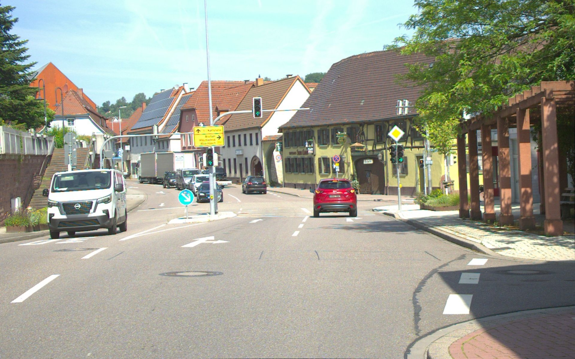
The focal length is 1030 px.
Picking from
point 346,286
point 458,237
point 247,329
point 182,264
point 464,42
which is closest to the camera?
point 247,329

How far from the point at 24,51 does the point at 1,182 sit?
99.5 feet

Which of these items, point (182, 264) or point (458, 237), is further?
point (458, 237)

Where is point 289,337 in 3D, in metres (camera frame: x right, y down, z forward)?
(0.03, 1.38, 8.83)

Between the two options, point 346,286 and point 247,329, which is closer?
point 247,329

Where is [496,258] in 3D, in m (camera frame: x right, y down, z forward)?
(3.59, 1.40, 17.50)

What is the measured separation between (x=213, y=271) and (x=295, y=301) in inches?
155

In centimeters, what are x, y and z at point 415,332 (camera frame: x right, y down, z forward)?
(114, 137, 903)

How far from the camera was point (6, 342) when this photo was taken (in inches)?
339

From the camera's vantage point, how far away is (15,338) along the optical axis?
8879 mm

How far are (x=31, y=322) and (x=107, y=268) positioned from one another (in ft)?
17.1

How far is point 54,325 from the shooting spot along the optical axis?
9.49 metres

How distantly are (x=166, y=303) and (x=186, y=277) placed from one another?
250 centimetres

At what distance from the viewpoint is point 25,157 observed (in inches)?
2104

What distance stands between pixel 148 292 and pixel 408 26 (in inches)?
649

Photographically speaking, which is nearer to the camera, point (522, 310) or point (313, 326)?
point (313, 326)

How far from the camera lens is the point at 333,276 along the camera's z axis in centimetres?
1347

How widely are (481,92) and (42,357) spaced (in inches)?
748

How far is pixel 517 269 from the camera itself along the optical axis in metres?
15.0

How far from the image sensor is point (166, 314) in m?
10.2

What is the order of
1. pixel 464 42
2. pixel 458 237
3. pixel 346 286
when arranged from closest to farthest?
pixel 346 286, pixel 458 237, pixel 464 42

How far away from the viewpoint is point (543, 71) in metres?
24.7

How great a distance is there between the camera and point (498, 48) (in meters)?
25.5
